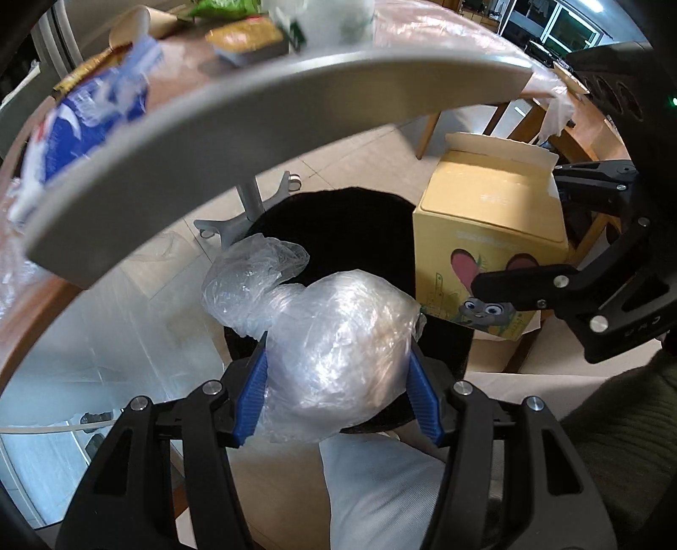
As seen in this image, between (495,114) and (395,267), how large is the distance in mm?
1322

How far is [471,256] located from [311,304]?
0.246ft

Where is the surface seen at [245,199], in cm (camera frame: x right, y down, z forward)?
(-24.9, -21.7, 66.7)

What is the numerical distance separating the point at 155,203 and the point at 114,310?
1.635ft

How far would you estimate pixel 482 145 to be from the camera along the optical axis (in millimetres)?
111

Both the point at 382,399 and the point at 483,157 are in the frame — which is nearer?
the point at 382,399

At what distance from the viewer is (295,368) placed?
0.084 metres

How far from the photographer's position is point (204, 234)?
0.931 m

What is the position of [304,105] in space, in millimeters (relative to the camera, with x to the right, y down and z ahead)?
(-9, -52, 66)

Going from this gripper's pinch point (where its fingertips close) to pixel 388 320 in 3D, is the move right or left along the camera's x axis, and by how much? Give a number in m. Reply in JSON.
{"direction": "right", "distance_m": 0.021}

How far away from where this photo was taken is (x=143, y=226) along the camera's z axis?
0.212 feet

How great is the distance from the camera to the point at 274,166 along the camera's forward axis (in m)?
0.083

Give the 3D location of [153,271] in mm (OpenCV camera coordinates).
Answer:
(-757, -25, 889)

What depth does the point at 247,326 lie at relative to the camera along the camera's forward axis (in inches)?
4.22

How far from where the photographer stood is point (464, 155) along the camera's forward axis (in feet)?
0.390

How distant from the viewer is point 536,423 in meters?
0.048

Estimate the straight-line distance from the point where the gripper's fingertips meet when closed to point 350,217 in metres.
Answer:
0.186

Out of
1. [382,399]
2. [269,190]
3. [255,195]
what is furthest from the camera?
[269,190]

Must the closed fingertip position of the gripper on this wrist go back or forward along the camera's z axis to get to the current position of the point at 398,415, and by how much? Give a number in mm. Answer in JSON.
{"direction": "forward", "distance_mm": 64}

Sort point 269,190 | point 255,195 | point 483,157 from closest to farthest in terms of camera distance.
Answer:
point 483,157, point 255,195, point 269,190

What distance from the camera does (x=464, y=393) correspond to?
0.220ft

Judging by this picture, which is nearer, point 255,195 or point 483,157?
point 483,157

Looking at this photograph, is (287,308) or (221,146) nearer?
(221,146)

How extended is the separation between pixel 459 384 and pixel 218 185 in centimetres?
10.0

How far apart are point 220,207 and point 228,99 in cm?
108.4

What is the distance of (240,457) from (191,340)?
466mm

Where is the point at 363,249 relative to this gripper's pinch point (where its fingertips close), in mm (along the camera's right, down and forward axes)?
(35, -70, 196)
